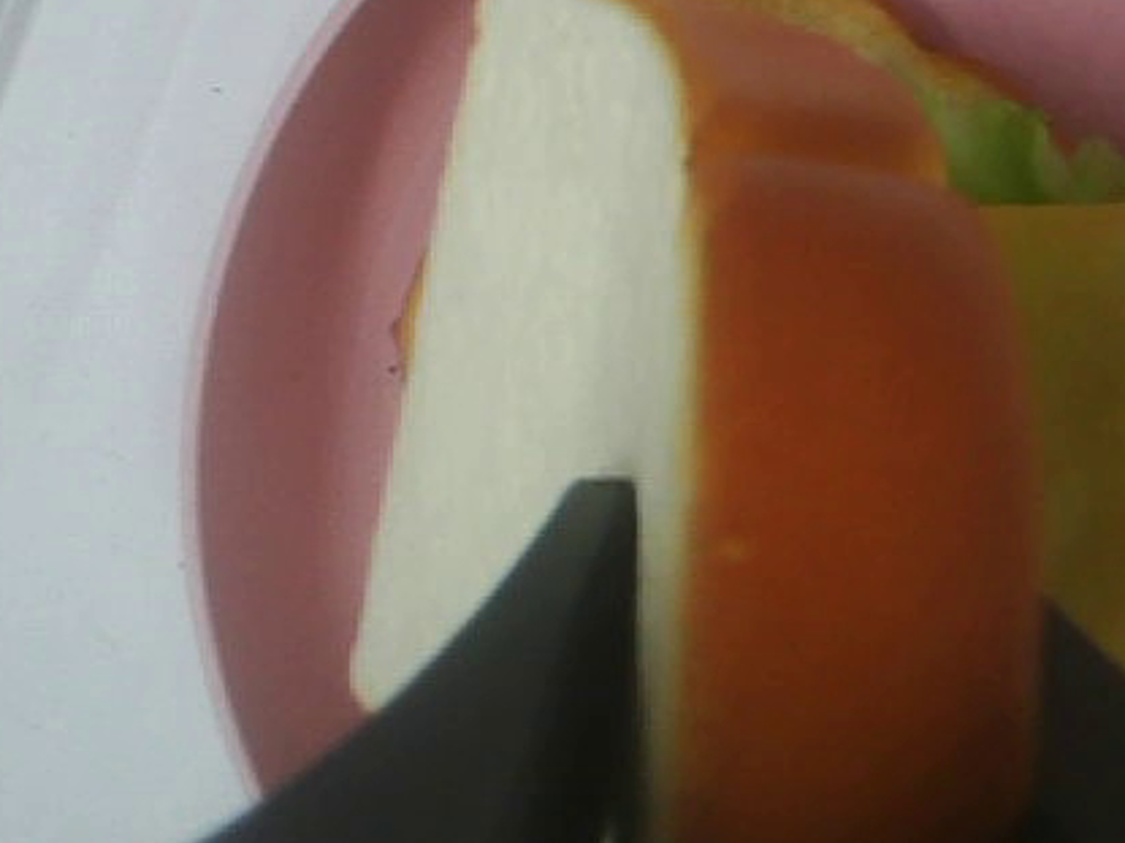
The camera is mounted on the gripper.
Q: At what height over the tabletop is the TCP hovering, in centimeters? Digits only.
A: 8.7
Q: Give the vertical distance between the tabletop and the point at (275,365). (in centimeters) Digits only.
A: 1.9
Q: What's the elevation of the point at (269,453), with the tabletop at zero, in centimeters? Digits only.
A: 1.9
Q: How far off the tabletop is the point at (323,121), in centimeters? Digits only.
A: 2.2
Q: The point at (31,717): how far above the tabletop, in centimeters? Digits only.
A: 0.0
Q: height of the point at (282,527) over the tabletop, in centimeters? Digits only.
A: 1.8
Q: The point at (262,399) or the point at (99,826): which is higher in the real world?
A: point at (262,399)
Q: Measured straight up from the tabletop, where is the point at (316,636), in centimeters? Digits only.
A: 1.6
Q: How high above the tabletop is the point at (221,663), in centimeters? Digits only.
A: 2.9
